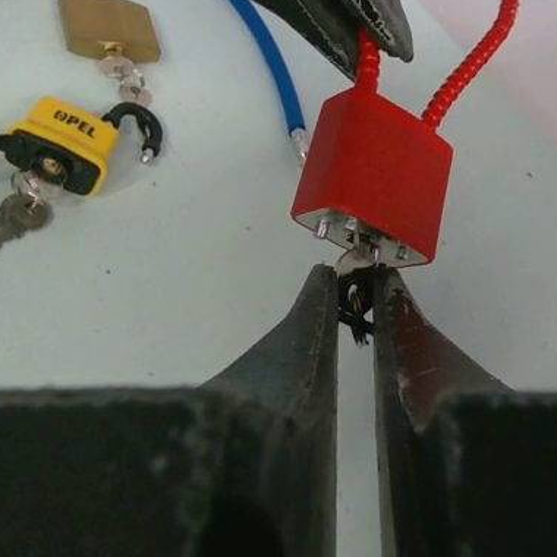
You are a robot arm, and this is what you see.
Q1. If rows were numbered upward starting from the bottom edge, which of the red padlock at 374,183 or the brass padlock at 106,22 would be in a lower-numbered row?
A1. The red padlock

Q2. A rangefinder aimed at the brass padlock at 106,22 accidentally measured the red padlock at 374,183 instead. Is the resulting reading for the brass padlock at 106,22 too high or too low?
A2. Too low

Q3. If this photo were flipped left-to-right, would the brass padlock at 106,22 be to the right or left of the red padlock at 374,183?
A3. Right

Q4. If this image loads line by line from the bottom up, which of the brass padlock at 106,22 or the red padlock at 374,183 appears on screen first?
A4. The red padlock

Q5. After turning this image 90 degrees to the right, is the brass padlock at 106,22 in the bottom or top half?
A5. Top

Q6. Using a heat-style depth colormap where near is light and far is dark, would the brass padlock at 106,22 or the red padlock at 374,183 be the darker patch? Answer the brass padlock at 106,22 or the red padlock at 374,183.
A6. The brass padlock

